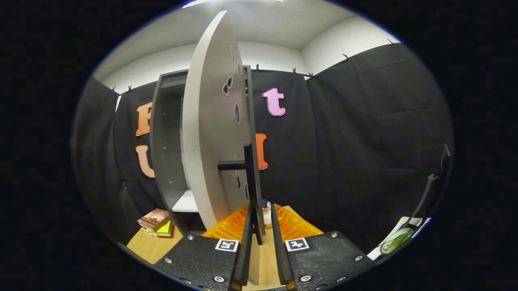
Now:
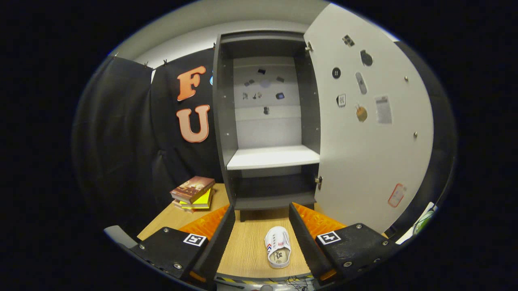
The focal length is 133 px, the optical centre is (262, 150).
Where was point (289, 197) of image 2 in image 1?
hidden
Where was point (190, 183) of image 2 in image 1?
[152, 215]
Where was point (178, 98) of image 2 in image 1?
[136, 133]
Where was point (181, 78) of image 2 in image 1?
[139, 111]
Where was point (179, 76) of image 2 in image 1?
[138, 109]
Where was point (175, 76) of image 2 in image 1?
[135, 107]
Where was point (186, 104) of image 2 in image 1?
[143, 140]
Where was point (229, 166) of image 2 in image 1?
[173, 208]
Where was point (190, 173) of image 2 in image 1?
[154, 205]
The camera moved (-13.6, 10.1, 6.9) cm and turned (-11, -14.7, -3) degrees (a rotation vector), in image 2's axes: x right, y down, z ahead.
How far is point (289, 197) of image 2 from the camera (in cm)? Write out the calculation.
In image 1: hidden, so can't triangulate
Estimated depth ≈ 52.3 cm
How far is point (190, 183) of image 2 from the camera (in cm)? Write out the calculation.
In image 1: (152, 215)
Lens distortion: too large to triangulate
Estimated depth ≈ 67.4 cm
